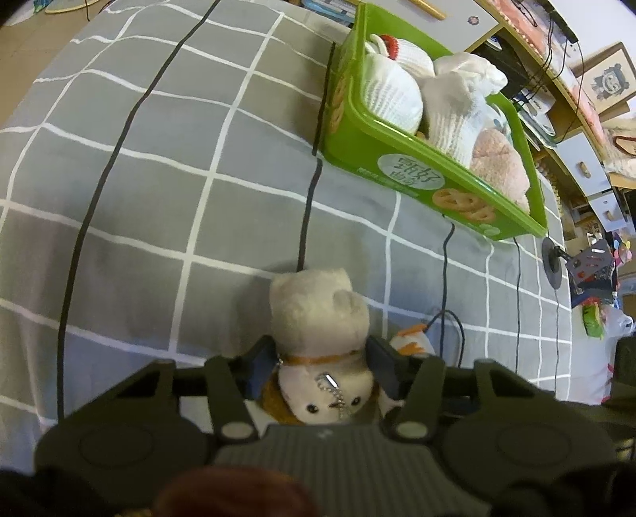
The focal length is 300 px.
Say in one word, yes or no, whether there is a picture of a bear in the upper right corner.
Yes
How much more remote from the camera is the spot at (505,160) than the spot at (203,228)? Round it. Answer in a sentence.
The depth of the spot at (505,160) exceeds that of the spot at (203,228) by 2 inches.
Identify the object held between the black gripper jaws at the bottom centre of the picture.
It is a small cream-coloured plush toy with a face.
Which one's nearer, the spot at (369,383) or the spot at (407,316)? Answer in a sentence.
Comparing the spot at (369,383) with the spot at (407,316), the nearer to the camera is the spot at (369,383).
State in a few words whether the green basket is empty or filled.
filled
What is the depth value of the grey checked bedspread near (159,178)? Round it. Answer in a sentence.
From where the picture was taken, the grey checked bedspread near (159,178) is about 6 inches away.
Identify the one closer to the camera: the spot at (137,355) or the spot at (341,252). Answer in a sentence.
Comparing how far the spot at (137,355) and the spot at (341,252) are from the camera, the nearer is the spot at (137,355).
